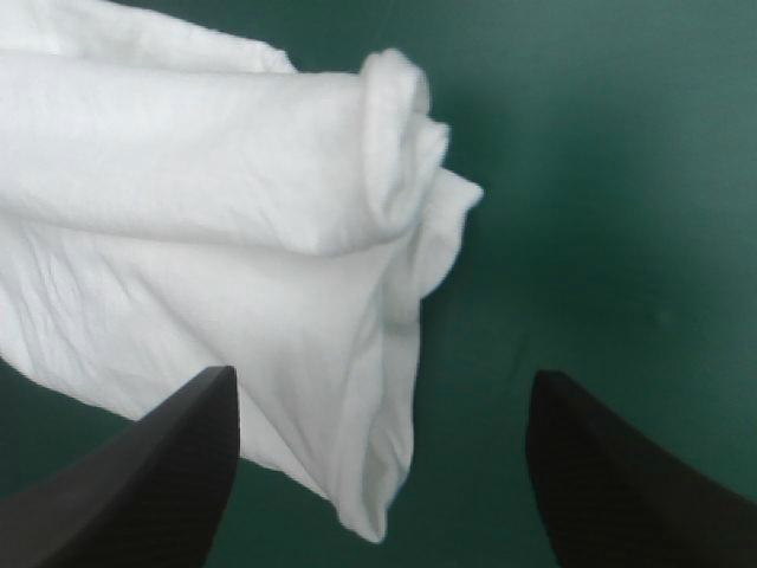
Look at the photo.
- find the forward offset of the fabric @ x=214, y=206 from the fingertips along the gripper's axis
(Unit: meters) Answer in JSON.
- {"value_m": 0.041}
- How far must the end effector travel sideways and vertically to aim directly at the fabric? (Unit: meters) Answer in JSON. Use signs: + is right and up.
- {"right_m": -0.043, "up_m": 0.032}
